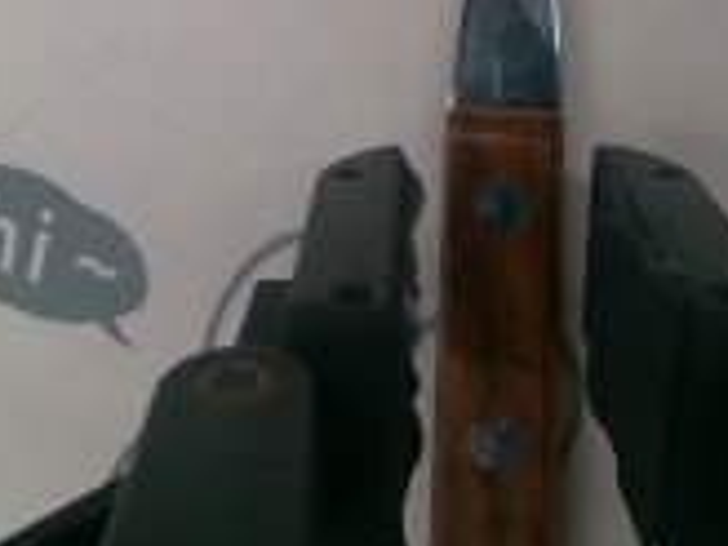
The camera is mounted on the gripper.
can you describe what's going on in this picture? a dark robotic gripper is positioned over a pale surface, with a wooden-handled metal utensil lying between its fingers. the surface has grey printing on it, including a speech bubble with white lettering on the left. the metal part of the utensil runs out of the top of the frame, so it's not clear what kind of tool it is.
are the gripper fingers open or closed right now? open
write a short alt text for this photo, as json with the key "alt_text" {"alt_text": "a utensil with a riveted wooden handle lying between two dark gripper fingers on a pale printed surface"}
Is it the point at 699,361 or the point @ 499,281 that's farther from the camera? The point @ 499,281, I'd say.
